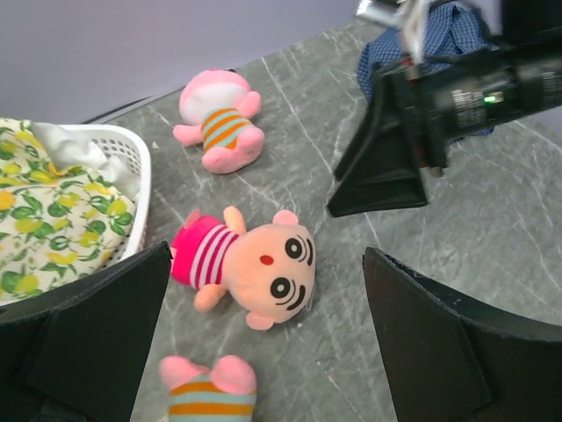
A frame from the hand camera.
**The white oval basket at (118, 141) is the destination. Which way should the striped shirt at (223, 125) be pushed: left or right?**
left

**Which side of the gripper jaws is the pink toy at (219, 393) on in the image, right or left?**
left

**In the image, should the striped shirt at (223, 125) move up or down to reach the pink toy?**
down

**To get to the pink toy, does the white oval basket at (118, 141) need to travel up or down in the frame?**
down

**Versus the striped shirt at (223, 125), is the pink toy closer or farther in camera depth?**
closer

